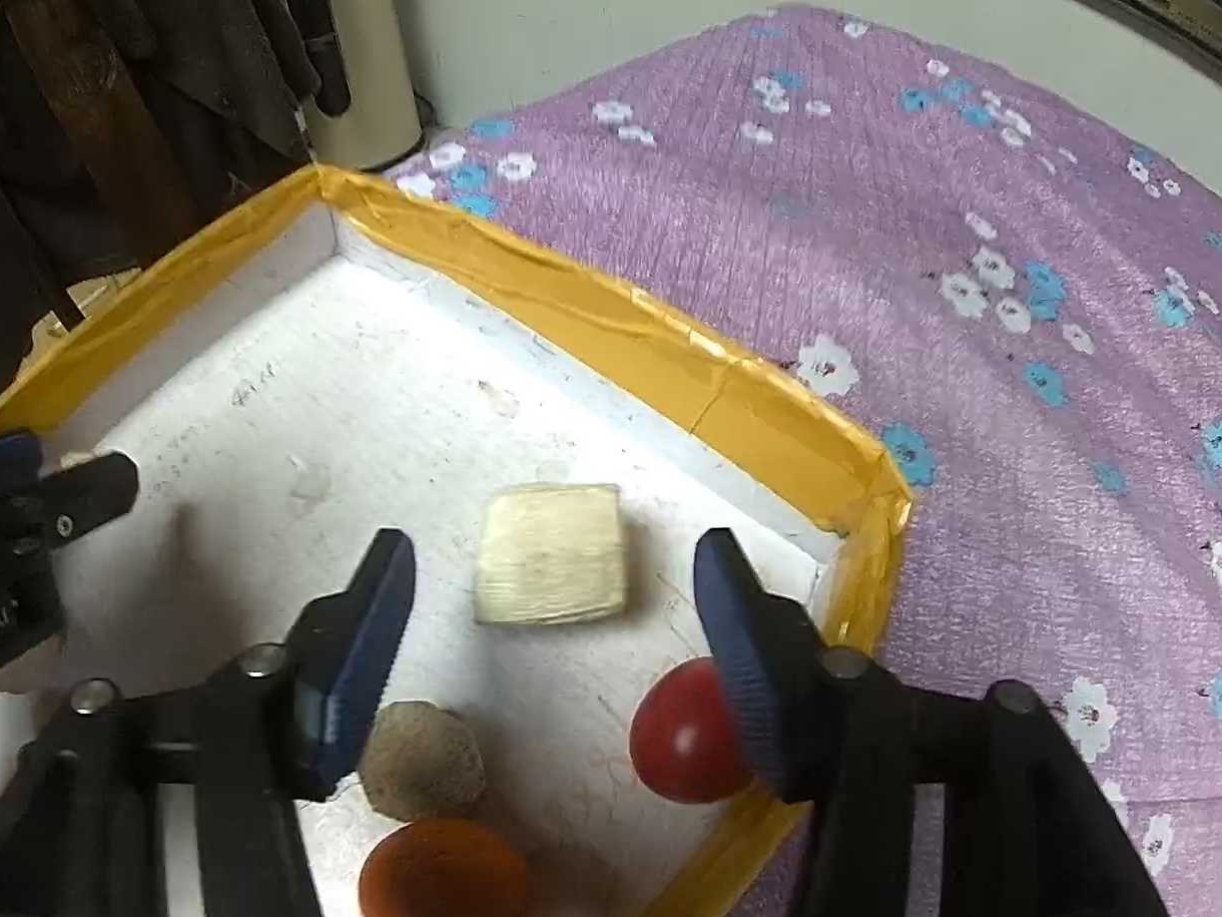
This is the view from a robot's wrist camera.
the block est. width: 1.4 inches
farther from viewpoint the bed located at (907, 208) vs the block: The bed
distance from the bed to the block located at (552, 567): 9.6 inches
